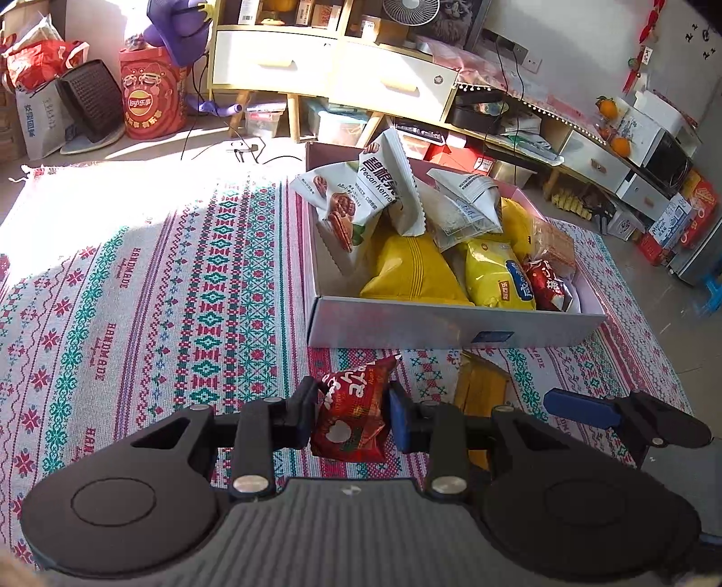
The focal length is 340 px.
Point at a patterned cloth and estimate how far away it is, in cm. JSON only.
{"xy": [158, 294], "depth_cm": 19.3}
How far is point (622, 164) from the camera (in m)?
1.023
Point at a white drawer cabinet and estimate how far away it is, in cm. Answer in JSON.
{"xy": [338, 70], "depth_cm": 79.6}
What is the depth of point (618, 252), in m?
1.237
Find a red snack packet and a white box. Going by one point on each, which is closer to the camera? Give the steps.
Red snack packet: at (354, 413), depth ≈ 12.2 cm
White box: at (451, 325), depth ≈ 19.2 cm
Depths: 12.2 < 19.2
Answer: red snack packet
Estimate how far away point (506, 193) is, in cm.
33.8
